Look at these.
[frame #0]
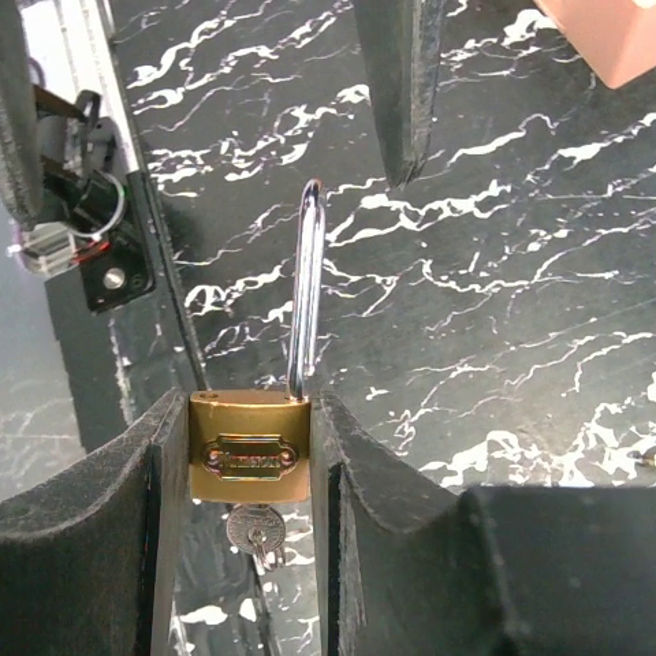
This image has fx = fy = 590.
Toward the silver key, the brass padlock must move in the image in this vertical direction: down.
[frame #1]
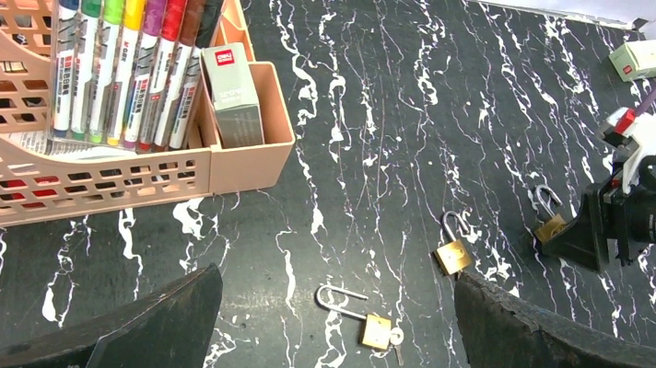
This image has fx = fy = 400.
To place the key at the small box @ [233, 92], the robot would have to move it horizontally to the left in the image.
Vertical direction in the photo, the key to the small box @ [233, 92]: up.
